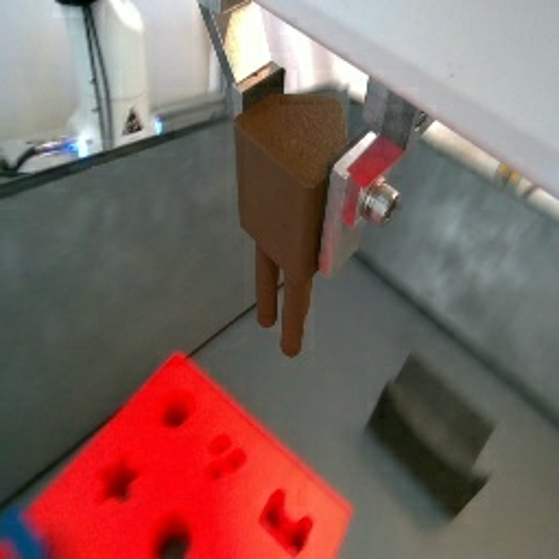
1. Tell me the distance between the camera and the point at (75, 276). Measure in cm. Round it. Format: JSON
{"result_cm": 38}
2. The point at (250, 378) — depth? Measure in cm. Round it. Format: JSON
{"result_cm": 46}
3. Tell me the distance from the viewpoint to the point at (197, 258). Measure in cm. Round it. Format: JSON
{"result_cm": 47}
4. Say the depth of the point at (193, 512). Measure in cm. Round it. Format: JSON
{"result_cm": 31}
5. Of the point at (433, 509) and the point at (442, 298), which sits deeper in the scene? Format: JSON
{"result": "point at (442, 298)"}
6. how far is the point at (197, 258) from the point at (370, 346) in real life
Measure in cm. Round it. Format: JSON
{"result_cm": 28}
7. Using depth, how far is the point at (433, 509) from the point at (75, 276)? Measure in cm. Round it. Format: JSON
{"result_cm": 45}
